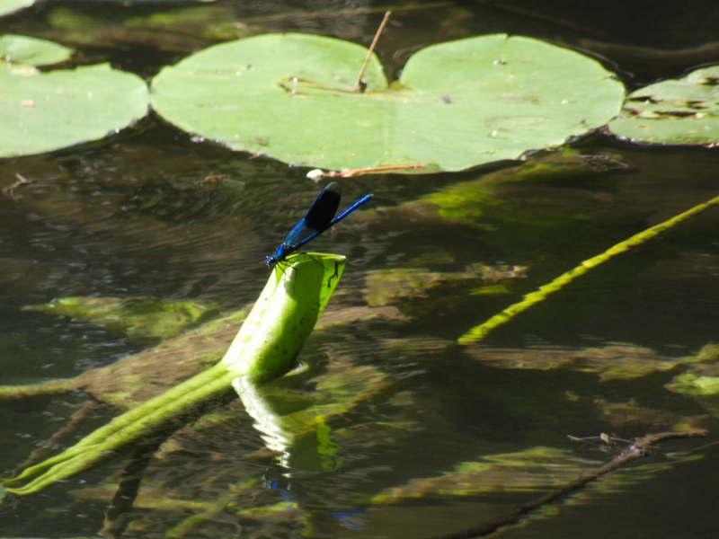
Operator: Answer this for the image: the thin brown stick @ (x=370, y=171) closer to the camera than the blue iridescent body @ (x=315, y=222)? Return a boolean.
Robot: false
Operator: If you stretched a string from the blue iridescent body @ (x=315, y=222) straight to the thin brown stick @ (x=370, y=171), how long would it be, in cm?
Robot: approx. 11.3 centimetres
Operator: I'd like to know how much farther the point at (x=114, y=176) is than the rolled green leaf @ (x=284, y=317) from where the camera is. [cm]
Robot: approx. 16.6 centimetres
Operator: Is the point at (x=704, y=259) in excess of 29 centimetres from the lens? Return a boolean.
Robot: true
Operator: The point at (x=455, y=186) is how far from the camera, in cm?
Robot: approx. 47.0 centimetres
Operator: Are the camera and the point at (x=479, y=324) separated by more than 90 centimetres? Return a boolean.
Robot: false
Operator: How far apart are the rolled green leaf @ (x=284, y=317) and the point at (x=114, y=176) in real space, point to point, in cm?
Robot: approx. 19.6 centimetres
